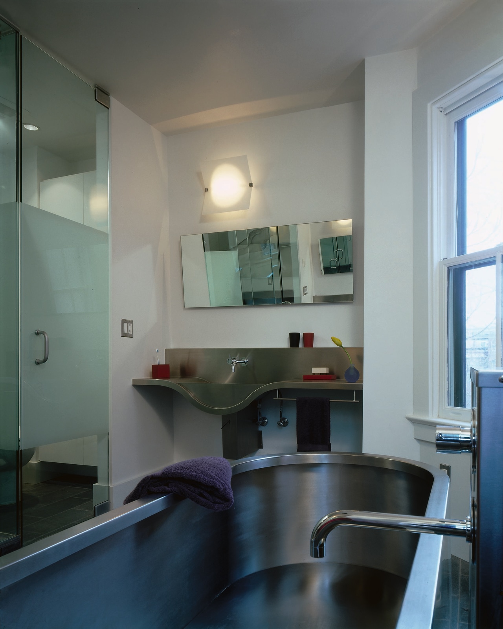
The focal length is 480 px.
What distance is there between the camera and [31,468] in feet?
8.25

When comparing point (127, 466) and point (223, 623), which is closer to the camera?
point (223, 623)

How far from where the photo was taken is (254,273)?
3564 mm

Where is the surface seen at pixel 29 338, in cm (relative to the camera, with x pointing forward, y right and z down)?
(254, -118, 13)

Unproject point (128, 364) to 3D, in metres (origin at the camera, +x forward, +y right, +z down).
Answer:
(3.33, -0.85, 0.34)

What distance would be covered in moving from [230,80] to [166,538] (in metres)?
2.79

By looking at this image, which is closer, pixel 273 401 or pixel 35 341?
pixel 35 341

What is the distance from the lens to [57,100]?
285 cm

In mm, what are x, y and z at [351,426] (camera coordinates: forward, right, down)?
(3326, 694, 773)

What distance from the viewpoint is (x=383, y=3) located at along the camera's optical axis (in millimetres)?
2410

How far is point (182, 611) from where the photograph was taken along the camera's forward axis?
127 cm

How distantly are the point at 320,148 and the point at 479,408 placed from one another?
3277 mm

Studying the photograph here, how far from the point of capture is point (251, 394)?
3016mm

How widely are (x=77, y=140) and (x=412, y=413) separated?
2569mm

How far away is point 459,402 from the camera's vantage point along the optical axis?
247cm

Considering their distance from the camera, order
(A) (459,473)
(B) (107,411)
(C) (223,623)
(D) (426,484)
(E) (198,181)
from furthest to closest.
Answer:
(E) (198,181) → (B) (107,411) → (A) (459,473) → (D) (426,484) → (C) (223,623)

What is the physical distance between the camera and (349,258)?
3.32 metres

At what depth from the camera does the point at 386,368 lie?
9.12 feet

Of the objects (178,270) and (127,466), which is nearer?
(127,466)

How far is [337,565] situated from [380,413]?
1227mm

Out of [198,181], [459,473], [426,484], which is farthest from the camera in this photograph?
[198,181]

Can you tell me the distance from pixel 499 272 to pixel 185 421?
2.50 meters

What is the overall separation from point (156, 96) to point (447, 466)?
2.92 m
